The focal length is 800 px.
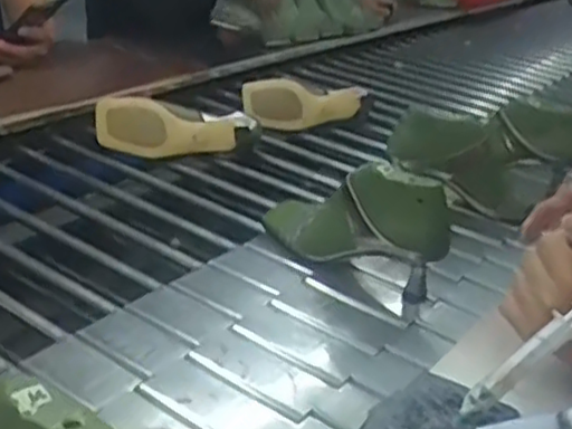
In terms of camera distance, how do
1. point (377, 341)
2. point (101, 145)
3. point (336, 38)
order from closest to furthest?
point (377, 341) < point (101, 145) < point (336, 38)

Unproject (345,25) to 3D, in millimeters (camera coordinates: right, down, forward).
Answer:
(138, -438, 1855)

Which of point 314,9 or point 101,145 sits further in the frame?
point 314,9

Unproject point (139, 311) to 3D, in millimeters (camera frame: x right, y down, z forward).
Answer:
(-145, 95, 780)

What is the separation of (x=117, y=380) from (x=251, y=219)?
1.198 ft

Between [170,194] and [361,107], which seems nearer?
[170,194]

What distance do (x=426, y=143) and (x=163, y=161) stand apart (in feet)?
1.22

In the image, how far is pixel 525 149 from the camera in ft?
3.88

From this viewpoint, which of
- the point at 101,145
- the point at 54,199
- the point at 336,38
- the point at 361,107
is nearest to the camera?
the point at 54,199

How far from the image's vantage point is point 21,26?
120.1cm

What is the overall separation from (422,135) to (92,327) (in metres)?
0.58

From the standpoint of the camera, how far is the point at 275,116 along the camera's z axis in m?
1.32

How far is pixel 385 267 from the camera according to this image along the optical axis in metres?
0.91

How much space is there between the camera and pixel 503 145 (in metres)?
1.20

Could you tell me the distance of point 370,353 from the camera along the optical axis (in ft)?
2.53

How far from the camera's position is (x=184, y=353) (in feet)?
2.37

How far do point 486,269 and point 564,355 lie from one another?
0.33m

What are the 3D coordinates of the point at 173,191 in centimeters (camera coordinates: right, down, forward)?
(-15.0, -3.1, 106.2)

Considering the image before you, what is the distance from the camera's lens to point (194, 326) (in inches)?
29.86

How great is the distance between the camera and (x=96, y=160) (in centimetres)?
111.8

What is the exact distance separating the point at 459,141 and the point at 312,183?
205mm

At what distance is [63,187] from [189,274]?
26.0 centimetres

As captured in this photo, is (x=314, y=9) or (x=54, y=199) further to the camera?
(x=314, y=9)
